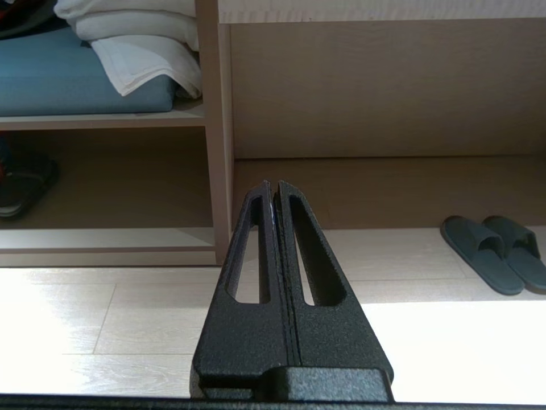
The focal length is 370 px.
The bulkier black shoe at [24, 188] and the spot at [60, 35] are 45.0 cm apart.
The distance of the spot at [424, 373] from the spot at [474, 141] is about 93.7 cm.
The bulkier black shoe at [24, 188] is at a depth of 99.6 cm.
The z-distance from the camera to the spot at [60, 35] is 79.9 cm.
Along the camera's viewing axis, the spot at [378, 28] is 114.4 cm out.
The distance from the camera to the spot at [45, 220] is 97.9 cm.
